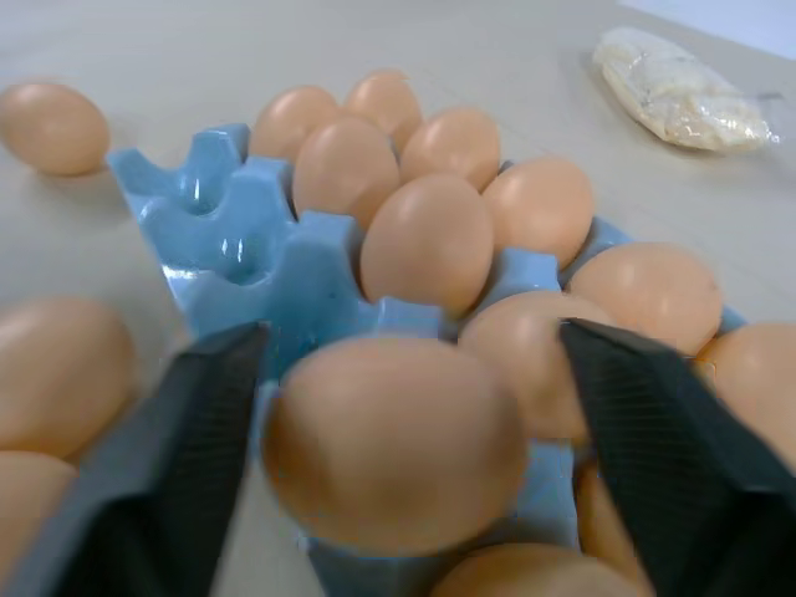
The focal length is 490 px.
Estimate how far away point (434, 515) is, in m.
0.078
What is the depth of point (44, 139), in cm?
21.7
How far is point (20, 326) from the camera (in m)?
0.121
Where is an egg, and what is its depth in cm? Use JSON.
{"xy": [396, 453], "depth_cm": 7.7}
